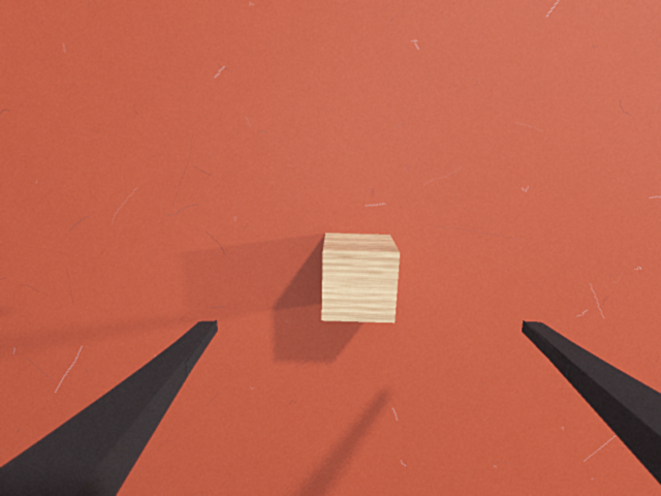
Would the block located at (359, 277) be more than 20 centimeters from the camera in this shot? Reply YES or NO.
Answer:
NO.
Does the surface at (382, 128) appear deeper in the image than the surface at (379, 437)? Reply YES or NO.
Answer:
NO.
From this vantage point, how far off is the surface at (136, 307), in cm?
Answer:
19.5
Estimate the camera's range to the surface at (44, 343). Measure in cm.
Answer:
20.2
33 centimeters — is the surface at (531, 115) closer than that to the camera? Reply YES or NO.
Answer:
YES.
